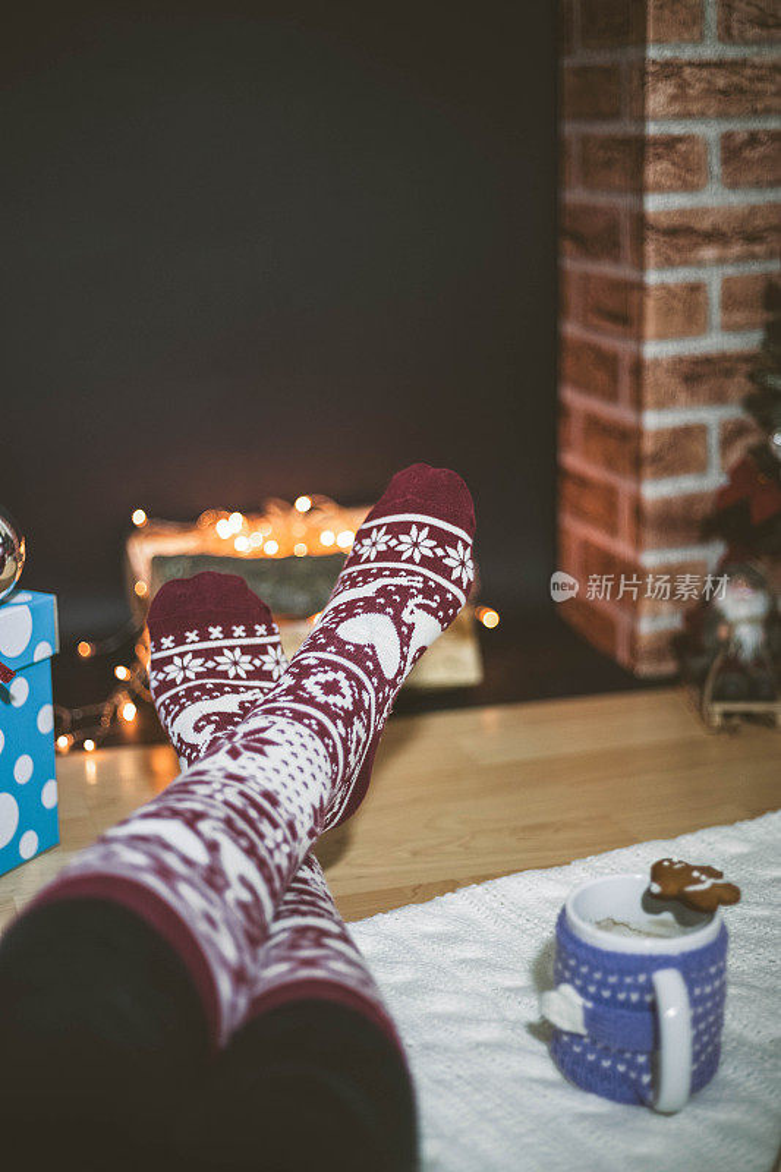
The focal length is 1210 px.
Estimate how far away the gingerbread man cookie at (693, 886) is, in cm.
68.7
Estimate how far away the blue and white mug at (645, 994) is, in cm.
66.6
